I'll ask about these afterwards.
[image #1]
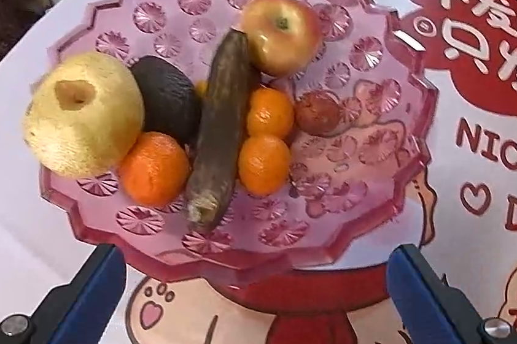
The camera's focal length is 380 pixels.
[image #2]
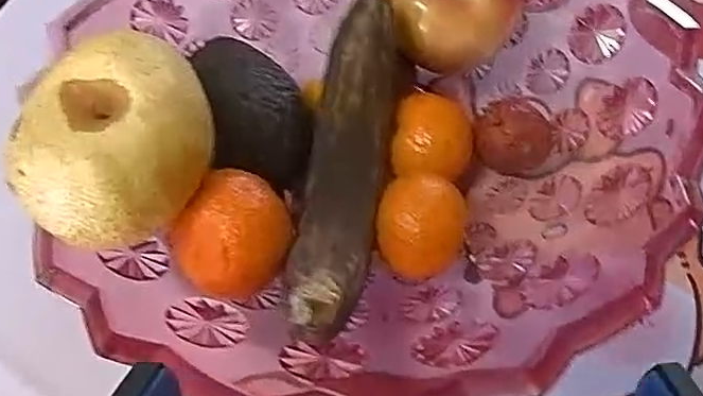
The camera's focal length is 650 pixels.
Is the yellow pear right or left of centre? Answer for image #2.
left
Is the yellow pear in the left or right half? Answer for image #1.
left
